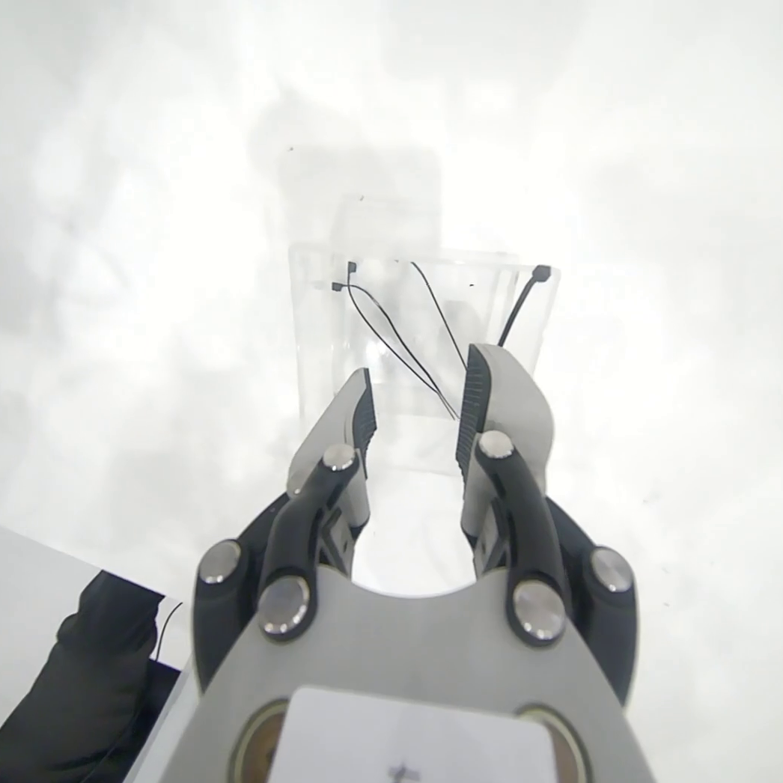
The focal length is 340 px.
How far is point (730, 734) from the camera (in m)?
0.291
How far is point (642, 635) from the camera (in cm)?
24.7
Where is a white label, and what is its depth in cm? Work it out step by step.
Position in the image: (340, 739)
Opposite edges: (280, 738), (550, 738)
Size in pixels = 550 − 280 = 270 px
Actual size ≈ 3.4 cm
Distance = focal length × actual size / size in pixels = 340 × 3.4 / 270 = 4.3 cm
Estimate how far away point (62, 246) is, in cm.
16.1
